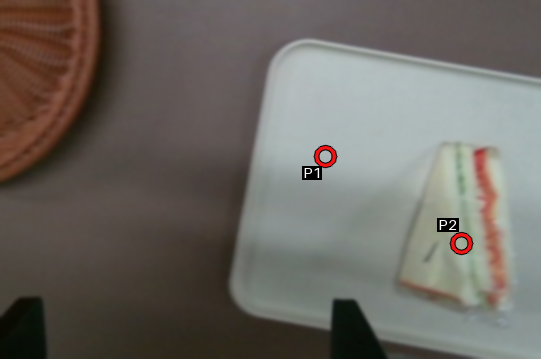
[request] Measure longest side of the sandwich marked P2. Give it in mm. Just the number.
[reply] 137
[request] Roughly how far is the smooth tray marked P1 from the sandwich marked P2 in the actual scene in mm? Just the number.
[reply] 132
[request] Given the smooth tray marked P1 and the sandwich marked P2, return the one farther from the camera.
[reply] smooth tray
